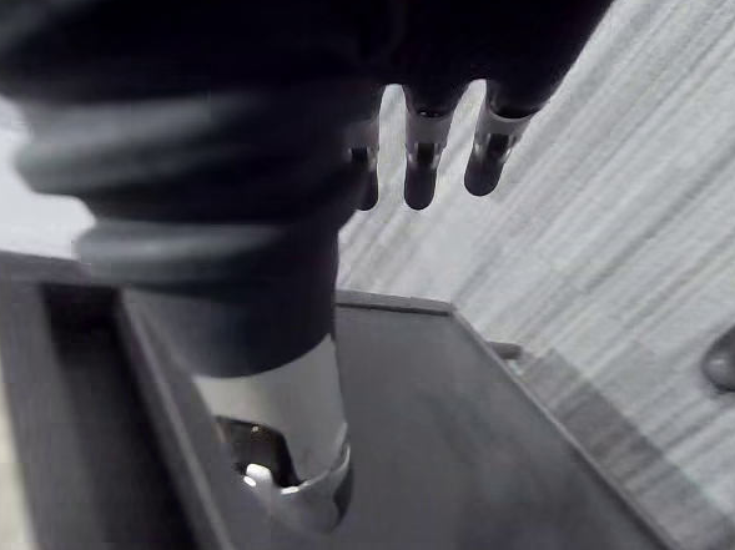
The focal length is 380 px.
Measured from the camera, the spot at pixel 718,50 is 20.3 inches away.
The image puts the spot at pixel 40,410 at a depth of 5.1 inches.
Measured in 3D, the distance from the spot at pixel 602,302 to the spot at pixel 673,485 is 10.1 inches.
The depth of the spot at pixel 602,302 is 22.2 inches.
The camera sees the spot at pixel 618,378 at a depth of 21.2 inches.
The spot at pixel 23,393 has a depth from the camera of 5.1 inches.
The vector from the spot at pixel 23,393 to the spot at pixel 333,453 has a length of 5.0 inches.
